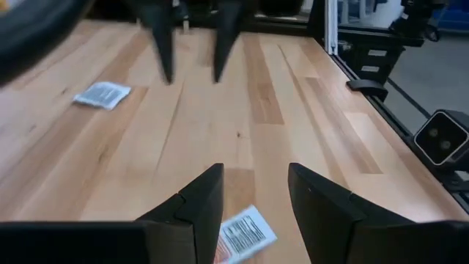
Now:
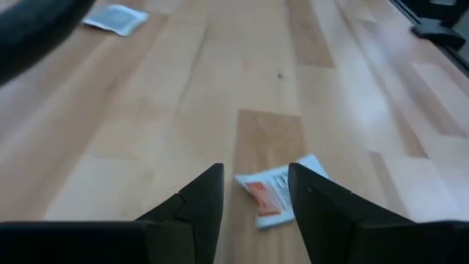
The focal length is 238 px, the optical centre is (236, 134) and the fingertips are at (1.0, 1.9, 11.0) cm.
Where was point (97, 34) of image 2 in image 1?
[88, 110]
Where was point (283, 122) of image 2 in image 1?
[240, 176]
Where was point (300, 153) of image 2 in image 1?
[251, 201]
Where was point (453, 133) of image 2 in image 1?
[373, 172]
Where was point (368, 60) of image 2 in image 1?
[311, 113]
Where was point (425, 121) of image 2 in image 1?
[352, 163]
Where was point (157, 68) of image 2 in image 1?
[139, 137]
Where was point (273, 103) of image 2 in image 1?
[232, 159]
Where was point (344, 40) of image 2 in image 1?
[292, 98]
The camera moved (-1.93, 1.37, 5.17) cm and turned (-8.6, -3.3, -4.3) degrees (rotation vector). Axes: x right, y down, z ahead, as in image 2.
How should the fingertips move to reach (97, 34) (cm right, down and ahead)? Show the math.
Match in image 1: (88, 110)
Lens distortion: small
With the camera's turn undone = (88, 110) rotated by (8.6, 3.3, 4.3) degrees = (106, 64)
Shift in y = 64 - 34 = 30 px
Pixels from centre = 64 - 134 = -70 px
Depth = (focal length × move down - pixels from centre × move ahead) / shift = (238 × 1.37 - (-70) × 5.17) / 30 = (326.06 - (-361.9)) / 30 = 687.96 / 30 = 22.9 cm
Right of the camera = (x - centre x) × depth / focal length = (97 - 236) × 22.9 / 238 = -13.4 cm
Down from the camera = (y - centre y) × depth / focal length = (34 - 134) × 22.9 / 238 = -9.6 cm
Offset = (right, down, depth) - fingertips = (-13.4, -9.6, 22.9) - (1.0, 1.9, 11.0) = (-14.4, -11.5, 11.9) cm
Is that point where the fingertips would close? no
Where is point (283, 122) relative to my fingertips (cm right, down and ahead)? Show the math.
Match in image 1: (240, 176)
Lens distortion: small
With the camera's turn undone = (240, 176) rotated by (8.6, 3.3, 4.3) degrees = (252, 141)
Shift in x = 252 - 283 = -31 px
Pixels from centre = 252 - 236 = 16 px
Depth = (focal length × move right - pixels from centre × move ahead) / shift = (238 × (-1.93) - 16 × 5.17) / (-31) = (-459.34 - 82.72) / (-31) = -542.06 / (-31) = 17.5 cm
Right of the camera = (x - centre x) × depth / focal length = (283 - 236) × 17.5 / 238 = 3.5 cm
Down from the camera = (y - centre y) × depth / focal length = (122 - 134) × 17.5 / 238 = -0.9 cm
Offset = (right, down, depth) - fingertips = (3.5, -0.9, 17.5) - (1.0, 1.9, 11.0) = (2.5, -2.8, 6.5) cm
Is that point where the fingertips would close? no
